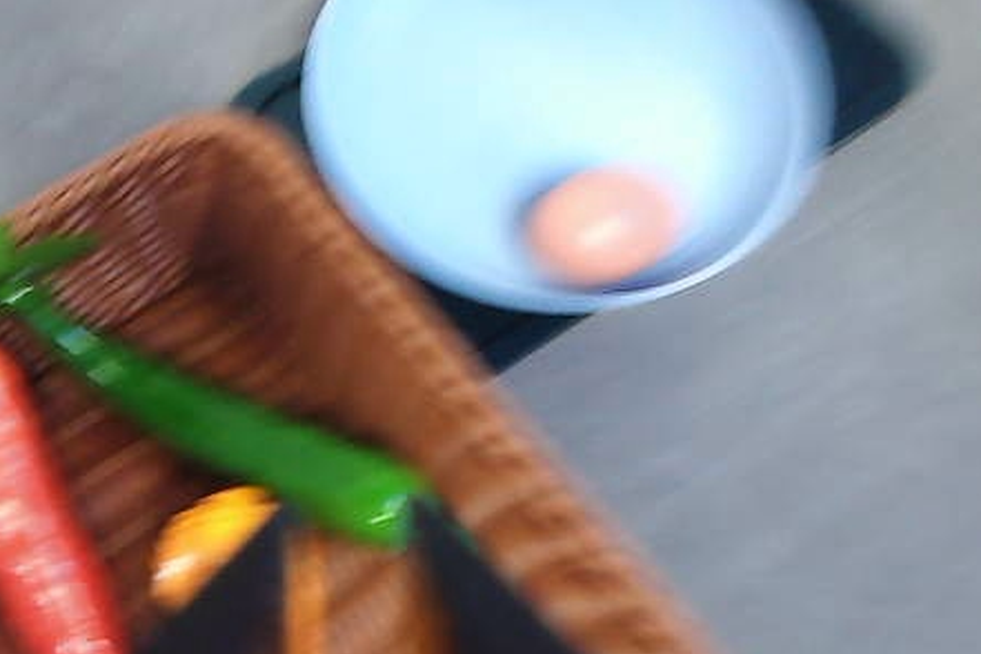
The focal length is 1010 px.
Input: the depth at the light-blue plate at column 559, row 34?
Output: Roughly 45.8 cm.
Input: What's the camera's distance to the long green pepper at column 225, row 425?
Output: Roughly 35.1 cm.
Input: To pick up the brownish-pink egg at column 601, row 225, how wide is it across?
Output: Roughly 5.4 cm.
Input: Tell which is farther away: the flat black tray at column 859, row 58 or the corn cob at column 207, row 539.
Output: The flat black tray.
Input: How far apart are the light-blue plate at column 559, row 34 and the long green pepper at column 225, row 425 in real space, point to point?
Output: Roughly 23.7 cm.
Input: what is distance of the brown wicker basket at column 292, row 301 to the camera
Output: Roughly 37.9 cm.
